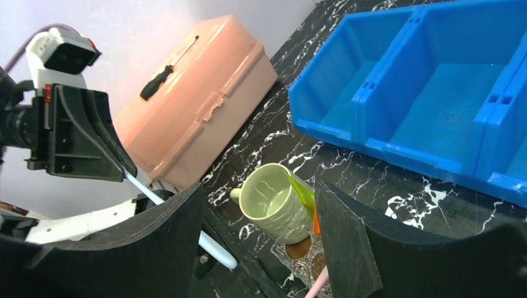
Operator: Looking down the gripper's axis, how far ahead of the tips is the green mug at pixel (266, 198)?
A. 3.2 inches
B. 5.9 inches
Robot: B.
Operator: Determine whether the green mug at pixel (266, 198) is positioned to the right of the gripper in the frame.
A. No
B. Yes
Robot: B.
